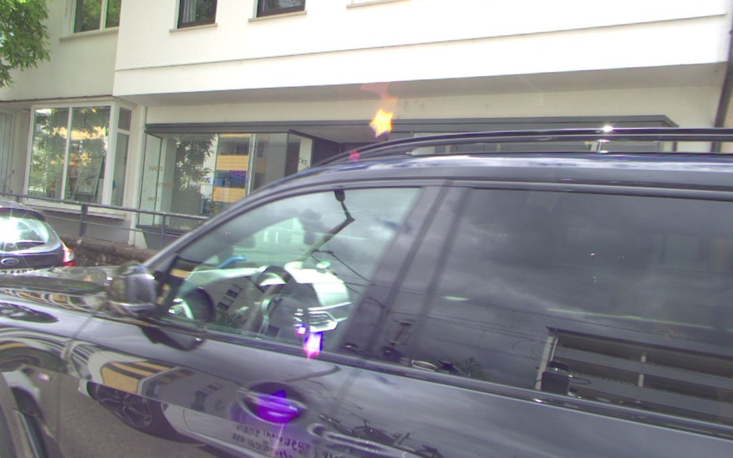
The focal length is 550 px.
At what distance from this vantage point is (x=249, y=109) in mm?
10284

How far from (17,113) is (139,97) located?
5.68m

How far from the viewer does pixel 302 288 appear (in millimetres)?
2219

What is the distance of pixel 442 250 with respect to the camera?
146 centimetres

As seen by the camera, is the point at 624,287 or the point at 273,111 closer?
the point at 624,287

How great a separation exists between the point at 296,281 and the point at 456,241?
93 centimetres

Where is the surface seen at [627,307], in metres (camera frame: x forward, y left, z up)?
(1.28, -0.59, -0.17)

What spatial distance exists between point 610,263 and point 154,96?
1055cm

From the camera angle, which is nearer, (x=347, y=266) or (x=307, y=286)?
(x=307, y=286)

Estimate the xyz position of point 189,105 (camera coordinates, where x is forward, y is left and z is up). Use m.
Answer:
(10.91, 3.60, 2.42)

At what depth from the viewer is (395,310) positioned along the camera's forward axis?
3.13 m

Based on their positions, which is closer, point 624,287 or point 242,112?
point 624,287

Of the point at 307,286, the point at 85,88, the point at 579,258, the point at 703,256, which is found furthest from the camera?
the point at 85,88

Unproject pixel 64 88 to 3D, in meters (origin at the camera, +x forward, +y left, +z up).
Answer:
(12.87, 7.37, 3.30)

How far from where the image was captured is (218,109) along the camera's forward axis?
10.6m

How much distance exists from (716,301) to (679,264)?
0.10 m

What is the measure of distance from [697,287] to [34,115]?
1457 cm

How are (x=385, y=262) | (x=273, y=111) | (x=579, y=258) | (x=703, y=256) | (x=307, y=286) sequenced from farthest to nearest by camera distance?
(x=273, y=111) → (x=307, y=286) → (x=385, y=262) → (x=579, y=258) → (x=703, y=256)

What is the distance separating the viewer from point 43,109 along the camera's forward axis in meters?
12.4

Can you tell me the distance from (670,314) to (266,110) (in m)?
9.47

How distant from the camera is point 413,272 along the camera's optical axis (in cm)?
146

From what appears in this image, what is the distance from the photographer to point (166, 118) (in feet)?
37.0

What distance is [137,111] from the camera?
1170cm
